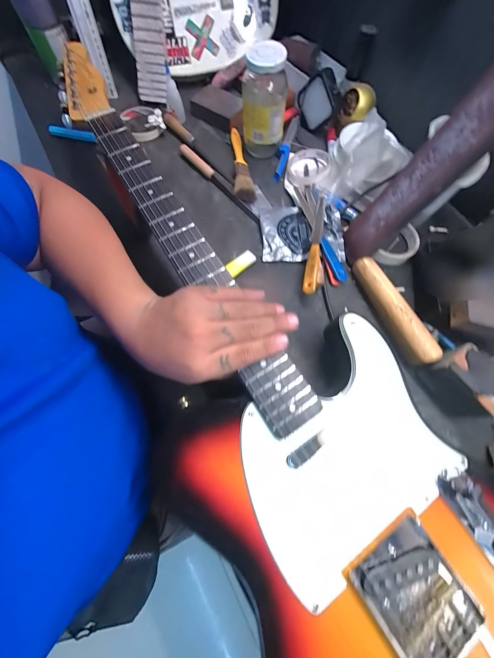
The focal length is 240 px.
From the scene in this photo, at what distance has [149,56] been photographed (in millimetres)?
477

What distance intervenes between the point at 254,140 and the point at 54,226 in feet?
1.185

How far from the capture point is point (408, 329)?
32.1 centimetres

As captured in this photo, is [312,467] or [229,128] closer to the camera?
[312,467]

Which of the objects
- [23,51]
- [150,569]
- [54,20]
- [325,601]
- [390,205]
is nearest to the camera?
[325,601]

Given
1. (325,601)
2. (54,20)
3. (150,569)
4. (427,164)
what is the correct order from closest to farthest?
(325,601), (427,164), (150,569), (54,20)

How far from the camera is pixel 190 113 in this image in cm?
51.5

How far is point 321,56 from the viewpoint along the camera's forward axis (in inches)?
20.07

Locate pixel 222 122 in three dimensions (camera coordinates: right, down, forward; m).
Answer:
(-0.049, -0.409, 0.483)

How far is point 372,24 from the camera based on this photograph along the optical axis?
398 mm

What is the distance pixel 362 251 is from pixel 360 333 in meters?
0.165

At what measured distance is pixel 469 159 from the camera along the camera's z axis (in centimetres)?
24.8

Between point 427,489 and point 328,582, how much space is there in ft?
0.404

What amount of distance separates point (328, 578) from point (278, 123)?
2.003ft

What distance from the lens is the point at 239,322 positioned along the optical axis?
9.39 inches

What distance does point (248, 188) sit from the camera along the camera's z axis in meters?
0.417

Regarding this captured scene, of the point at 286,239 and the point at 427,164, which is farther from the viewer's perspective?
the point at 286,239

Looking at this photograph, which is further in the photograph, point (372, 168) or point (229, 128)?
point (229, 128)

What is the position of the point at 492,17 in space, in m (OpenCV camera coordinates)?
(0.433, -0.550, 0.431)

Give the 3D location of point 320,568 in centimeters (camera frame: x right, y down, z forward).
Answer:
(6.3, 20.5, 20.9)

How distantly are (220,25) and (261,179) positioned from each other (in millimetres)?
361

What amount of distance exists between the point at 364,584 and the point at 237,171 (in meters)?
0.553

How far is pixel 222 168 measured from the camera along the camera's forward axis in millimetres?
453
